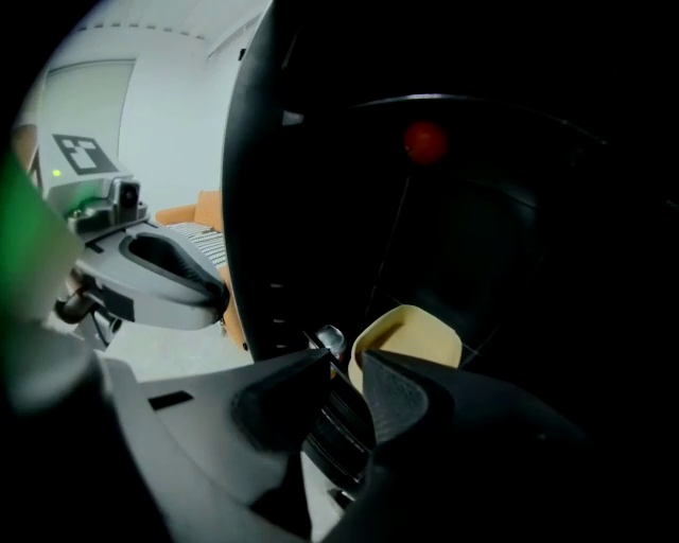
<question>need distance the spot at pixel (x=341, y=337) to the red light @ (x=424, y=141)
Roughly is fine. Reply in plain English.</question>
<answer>Best guess: 0.35 meters.</answer>
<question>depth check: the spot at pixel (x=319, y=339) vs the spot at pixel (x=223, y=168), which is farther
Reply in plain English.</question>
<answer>The more distant is the spot at pixel (x=319, y=339).</answer>
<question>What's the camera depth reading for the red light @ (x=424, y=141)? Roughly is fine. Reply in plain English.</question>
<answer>Roughly 0.19 meters from the viewpoint.</answer>
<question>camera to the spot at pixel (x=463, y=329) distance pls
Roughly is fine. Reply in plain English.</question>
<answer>Depth: 0.25 meters.</answer>
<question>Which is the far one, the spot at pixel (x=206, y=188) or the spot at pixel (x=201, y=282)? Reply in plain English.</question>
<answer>The spot at pixel (x=206, y=188) sits farther back.</answer>
